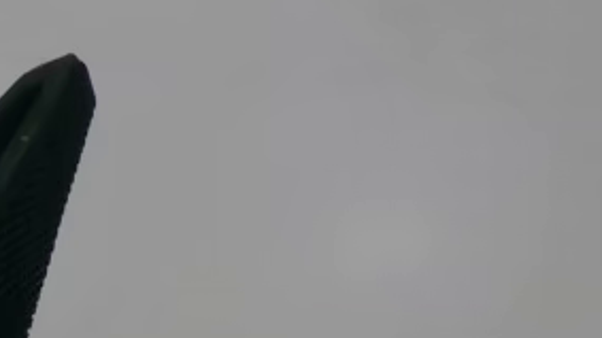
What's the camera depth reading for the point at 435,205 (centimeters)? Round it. 29
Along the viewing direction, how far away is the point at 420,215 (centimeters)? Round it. 29
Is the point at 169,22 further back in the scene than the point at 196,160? yep
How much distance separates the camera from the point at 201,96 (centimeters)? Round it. 32
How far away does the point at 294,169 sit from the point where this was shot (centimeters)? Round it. 30
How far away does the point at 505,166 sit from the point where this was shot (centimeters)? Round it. 31
